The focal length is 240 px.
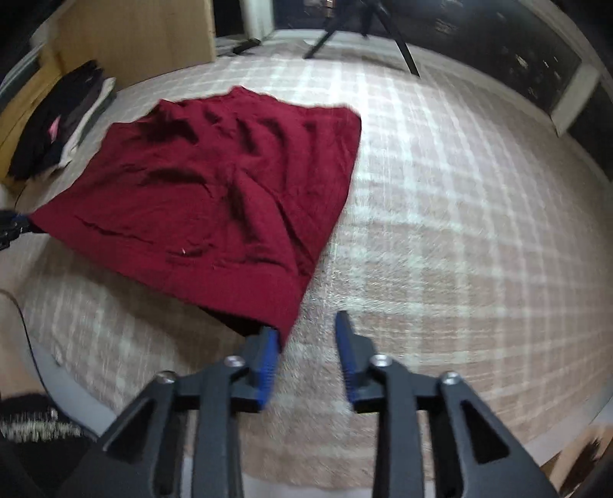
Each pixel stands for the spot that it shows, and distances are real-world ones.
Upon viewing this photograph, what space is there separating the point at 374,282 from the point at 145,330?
7.04 inches

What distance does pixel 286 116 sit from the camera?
0.21 m

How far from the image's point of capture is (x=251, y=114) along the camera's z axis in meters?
0.22

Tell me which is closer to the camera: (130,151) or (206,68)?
(130,151)

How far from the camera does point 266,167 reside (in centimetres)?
18.9

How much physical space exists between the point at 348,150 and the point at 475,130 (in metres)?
0.22

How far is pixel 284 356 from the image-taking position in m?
0.14

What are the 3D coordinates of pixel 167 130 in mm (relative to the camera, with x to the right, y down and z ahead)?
(-156, -137, 201)

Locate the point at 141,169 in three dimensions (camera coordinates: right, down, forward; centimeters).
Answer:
(-17.0, -8.5, 18.5)

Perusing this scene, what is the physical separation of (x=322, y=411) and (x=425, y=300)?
0.11 m

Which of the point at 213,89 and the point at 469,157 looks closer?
the point at 469,157

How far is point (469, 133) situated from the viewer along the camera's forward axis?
23.4 centimetres

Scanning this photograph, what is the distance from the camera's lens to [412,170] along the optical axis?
0.20 m

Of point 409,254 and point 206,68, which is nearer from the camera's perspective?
point 409,254

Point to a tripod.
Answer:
[366,24]

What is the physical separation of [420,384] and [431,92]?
0.40 meters

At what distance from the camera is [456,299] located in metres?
0.16

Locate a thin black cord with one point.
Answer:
(30,337)

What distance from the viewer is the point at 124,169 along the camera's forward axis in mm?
184
